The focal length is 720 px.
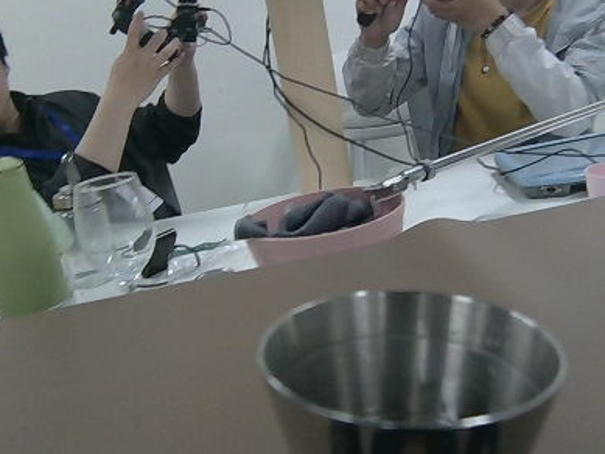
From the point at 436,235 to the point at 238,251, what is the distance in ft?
1.380

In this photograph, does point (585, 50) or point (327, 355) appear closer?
point (327, 355)

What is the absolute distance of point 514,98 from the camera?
1.493 meters

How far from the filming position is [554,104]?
1292 millimetres

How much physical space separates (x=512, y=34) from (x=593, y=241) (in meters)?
0.797

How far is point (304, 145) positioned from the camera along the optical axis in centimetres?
125.2

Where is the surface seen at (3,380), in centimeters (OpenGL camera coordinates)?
(-22.1, -11.4, -55.2)

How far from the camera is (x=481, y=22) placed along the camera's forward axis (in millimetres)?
1290

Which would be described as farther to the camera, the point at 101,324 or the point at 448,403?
the point at 101,324

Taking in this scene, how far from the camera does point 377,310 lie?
0.133 m

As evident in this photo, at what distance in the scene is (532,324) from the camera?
11.9cm

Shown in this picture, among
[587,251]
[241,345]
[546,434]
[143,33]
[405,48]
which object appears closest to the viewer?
[546,434]

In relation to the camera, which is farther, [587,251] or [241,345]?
[587,251]

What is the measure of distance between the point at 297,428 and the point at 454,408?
1.43 inches

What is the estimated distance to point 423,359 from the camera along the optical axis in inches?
5.19

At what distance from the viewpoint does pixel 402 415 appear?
0.131 m

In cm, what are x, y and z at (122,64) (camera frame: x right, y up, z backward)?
(-32.4, 29.3, -131.7)

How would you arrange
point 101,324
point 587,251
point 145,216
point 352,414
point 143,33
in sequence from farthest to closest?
point 143,33 > point 145,216 > point 101,324 > point 587,251 > point 352,414

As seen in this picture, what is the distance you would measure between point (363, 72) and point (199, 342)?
1.046m

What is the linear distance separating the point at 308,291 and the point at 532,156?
0.697 meters

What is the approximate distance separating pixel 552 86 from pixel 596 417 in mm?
1026

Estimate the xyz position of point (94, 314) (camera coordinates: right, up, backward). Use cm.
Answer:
(-18.1, -7.7, -64.4)

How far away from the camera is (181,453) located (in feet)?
1.348
